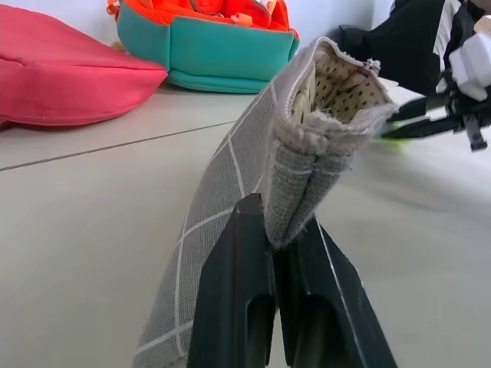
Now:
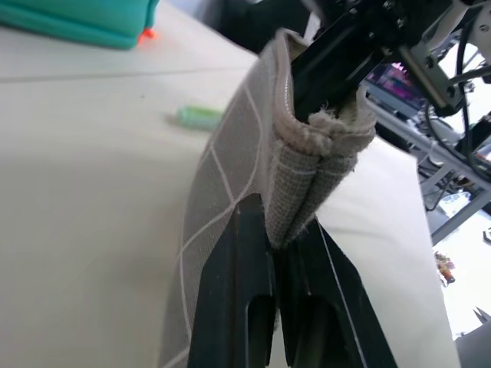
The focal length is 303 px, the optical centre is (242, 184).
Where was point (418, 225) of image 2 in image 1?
out of view
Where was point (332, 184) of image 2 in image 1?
on the gripper
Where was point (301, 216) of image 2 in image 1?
on the gripper
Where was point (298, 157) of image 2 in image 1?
on the gripper
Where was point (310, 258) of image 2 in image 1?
on the gripper
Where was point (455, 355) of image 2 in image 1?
out of view
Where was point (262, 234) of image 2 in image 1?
on the gripper
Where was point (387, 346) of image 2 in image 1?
on the gripper
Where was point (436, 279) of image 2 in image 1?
out of view
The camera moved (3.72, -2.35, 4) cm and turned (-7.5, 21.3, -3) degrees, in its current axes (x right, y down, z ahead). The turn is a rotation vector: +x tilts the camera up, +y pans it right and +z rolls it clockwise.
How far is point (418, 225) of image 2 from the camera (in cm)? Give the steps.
In image 1: out of view, so can't triangulate
Estimated depth: about 38.7 cm
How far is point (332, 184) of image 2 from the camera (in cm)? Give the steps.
In image 1: it moves with the camera, so can't triangulate
Estimated depth: about 6.1 cm
